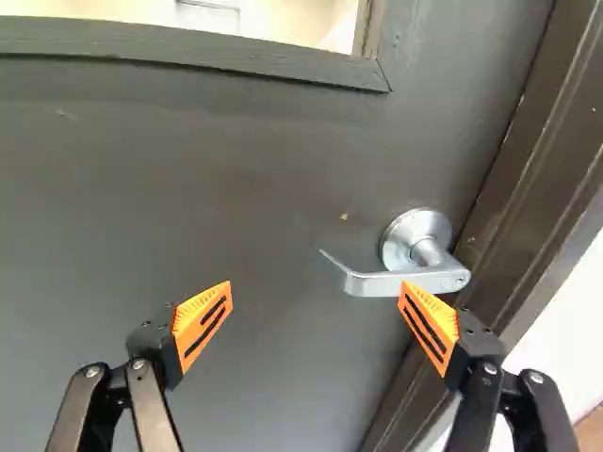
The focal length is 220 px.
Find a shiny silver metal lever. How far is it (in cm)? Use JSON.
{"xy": [372, 285], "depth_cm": 19.3}
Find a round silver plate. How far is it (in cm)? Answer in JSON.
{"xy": [398, 236], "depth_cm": 24.8}
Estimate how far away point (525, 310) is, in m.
0.221
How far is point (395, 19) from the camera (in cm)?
16.9
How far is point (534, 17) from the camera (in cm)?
18.0
